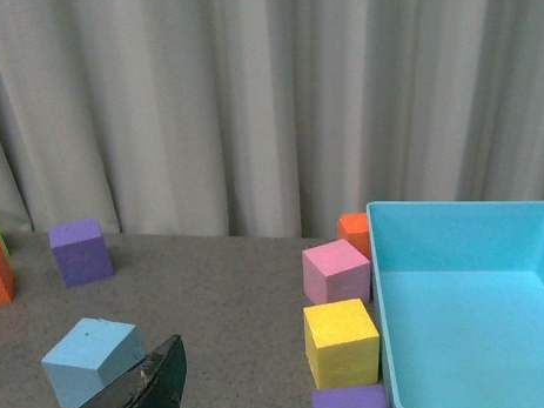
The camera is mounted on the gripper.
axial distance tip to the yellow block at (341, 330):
25.9 centimeters.
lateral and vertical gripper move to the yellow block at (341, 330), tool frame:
0.2 centimeters right and 21.7 centimeters down.
